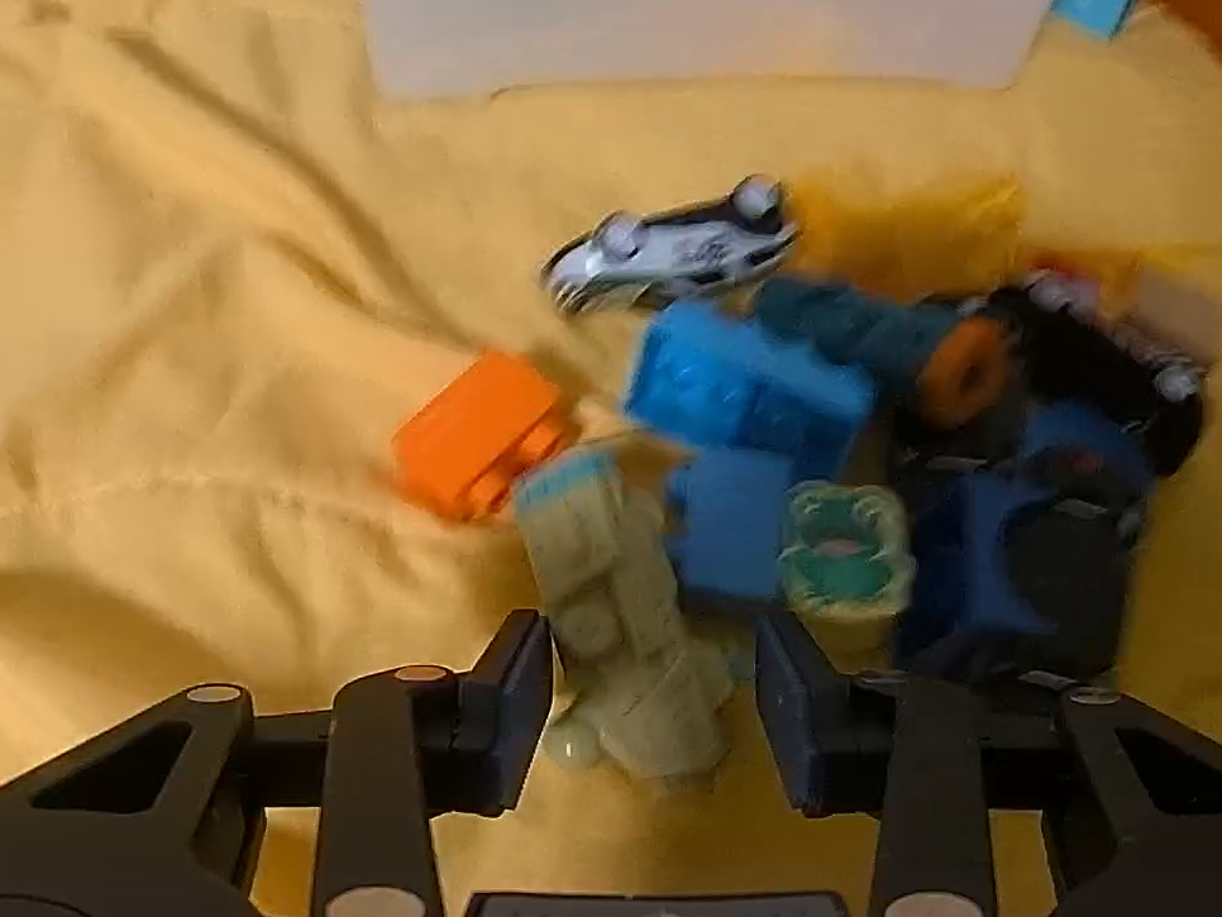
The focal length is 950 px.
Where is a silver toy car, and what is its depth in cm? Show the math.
Pixel: (679, 257)
Endpoints: (542, 287), (794, 221)
Size in the image = sqrt((794 - 542)^2 + (287 - 221)^2) = 260 px
Actual size ≈ 6.5 cm
Depth = focal length * actual size / size in the image = 950 * 6.5 / 260 = 23.8 cm
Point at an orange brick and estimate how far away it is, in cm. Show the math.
Pixel: (477, 440)
Endpoints: (411, 504), (549, 377)
Size in the image = sqrt((549 - 411)^2 + (504 - 377)^2) = 188 px
Actual size ≈ 3.8 cm
Depth = focal length * actual size / size in the image = 950 * 3.8 / 188 = 19.2 cm
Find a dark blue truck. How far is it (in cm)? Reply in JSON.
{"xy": [1034, 510], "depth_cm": 17.5}
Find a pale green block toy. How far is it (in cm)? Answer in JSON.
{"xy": [623, 636], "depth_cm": 14.5}
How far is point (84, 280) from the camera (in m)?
0.206
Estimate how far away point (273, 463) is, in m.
0.186
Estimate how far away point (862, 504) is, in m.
0.182
